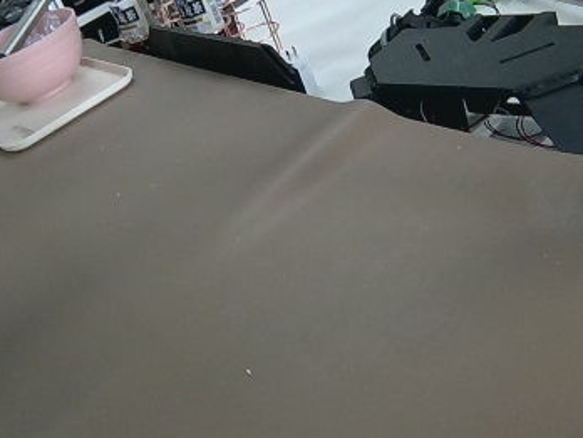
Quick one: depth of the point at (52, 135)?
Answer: Approximately 107.9 centimeters.
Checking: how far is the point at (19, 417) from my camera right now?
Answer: Approximately 60.5 centimeters.
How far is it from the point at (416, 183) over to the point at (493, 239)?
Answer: Approximately 11.0 centimeters.
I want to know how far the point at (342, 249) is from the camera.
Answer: Approximately 62.6 centimeters.
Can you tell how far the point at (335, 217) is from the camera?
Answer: Approximately 66.5 centimeters.
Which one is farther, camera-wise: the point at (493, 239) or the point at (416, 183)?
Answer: The point at (416, 183).
